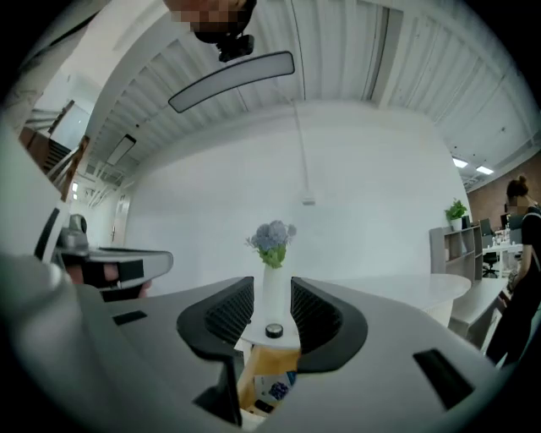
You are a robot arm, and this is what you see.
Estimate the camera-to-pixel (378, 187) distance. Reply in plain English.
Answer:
32.4 inches, roughly.
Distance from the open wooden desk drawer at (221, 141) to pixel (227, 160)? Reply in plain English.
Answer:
The camera can't see the open wooden desk drawer from here.
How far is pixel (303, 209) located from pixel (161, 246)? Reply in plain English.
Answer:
Approximately 63.0 inches.
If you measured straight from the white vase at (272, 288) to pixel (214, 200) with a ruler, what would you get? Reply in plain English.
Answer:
The distance is about 39.6 inches.
